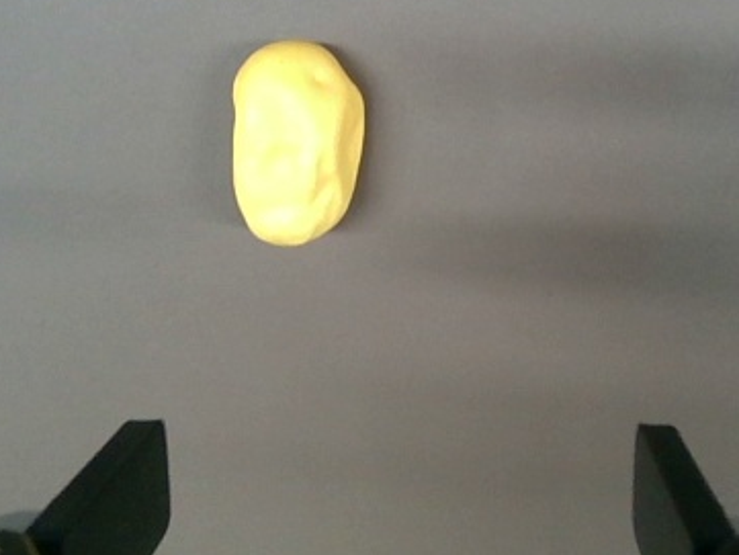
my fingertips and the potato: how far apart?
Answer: 197 mm in a straight line.
